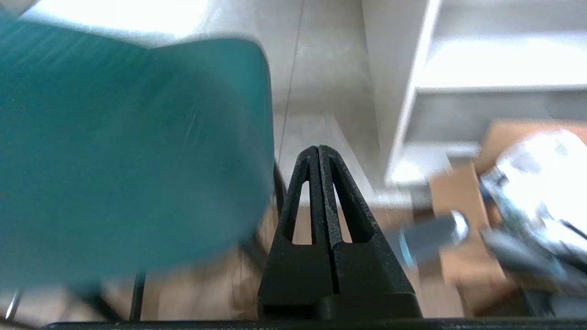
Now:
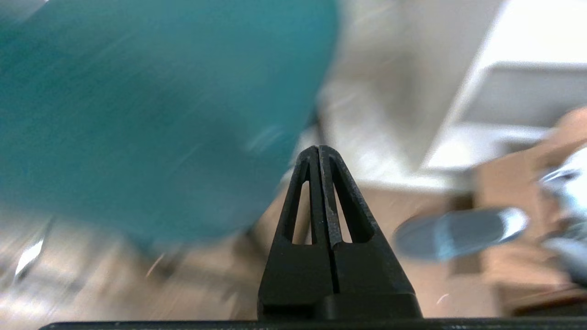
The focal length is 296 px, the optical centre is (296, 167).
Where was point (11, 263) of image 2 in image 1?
out of view
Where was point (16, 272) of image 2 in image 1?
out of view
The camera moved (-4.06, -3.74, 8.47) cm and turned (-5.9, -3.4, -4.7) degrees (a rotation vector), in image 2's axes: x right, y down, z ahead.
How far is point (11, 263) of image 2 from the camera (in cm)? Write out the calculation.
In image 1: out of view, so can't triangulate
Estimated depth: about 85.8 cm
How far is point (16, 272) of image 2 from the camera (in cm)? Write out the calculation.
In image 1: out of view, so can't triangulate
Estimated depth: about 84.4 cm
